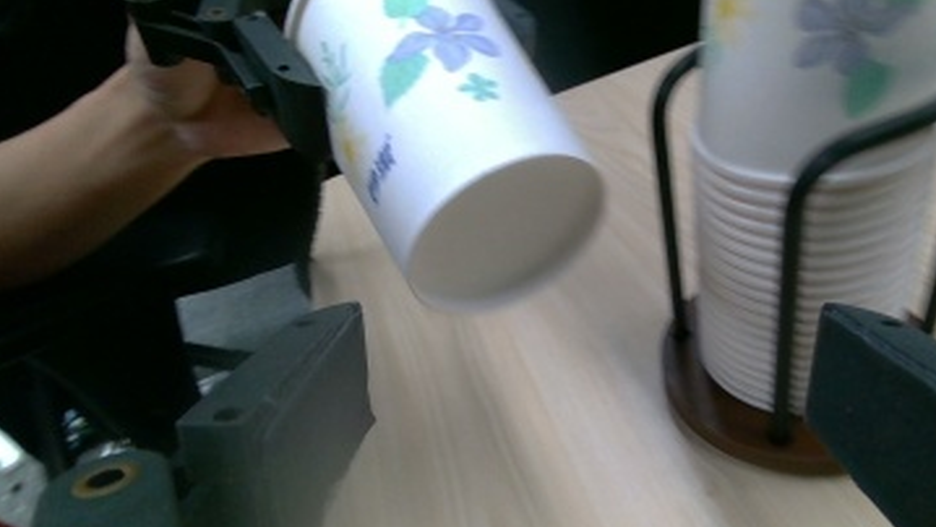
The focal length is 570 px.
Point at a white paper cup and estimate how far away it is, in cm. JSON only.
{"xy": [462, 160], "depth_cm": 11.7}
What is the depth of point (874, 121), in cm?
14.2
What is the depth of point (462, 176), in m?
0.117
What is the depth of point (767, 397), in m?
0.208
